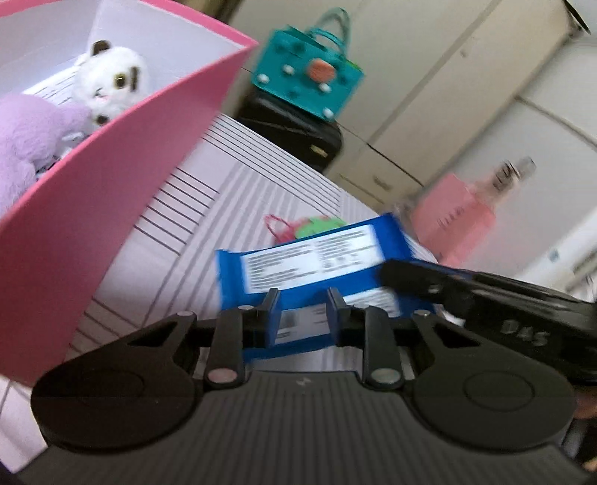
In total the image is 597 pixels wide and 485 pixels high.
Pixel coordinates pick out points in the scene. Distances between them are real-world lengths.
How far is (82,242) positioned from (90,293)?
53 mm

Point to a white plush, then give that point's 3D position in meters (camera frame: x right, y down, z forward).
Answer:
(111, 82), at (-0.136, -0.106, 0.145)

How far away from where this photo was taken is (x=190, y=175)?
0.226m

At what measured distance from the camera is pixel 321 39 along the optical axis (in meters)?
0.784

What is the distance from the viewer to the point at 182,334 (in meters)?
0.082

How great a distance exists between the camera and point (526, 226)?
24.76 inches

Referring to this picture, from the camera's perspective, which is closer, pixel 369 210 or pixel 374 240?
pixel 374 240

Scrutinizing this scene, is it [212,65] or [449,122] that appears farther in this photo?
[449,122]

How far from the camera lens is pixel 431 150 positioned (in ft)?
3.473

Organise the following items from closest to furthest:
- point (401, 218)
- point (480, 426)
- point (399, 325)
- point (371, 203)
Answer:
point (480, 426), point (399, 325), point (401, 218), point (371, 203)

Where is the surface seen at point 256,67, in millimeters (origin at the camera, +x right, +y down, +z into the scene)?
(-132, -477, 716)

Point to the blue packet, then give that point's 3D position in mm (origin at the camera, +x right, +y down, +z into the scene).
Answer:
(309, 261), at (5, 20, 176)

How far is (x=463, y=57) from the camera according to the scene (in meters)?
0.760

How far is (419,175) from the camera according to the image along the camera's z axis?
1151 mm

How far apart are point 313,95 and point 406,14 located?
0.467 meters

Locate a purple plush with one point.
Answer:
(33, 134)

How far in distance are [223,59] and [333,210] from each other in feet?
0.714

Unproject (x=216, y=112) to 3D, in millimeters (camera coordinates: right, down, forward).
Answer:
(-84, -117, 253)

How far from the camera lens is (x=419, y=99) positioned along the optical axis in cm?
91.2

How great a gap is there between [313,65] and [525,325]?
0.787 m
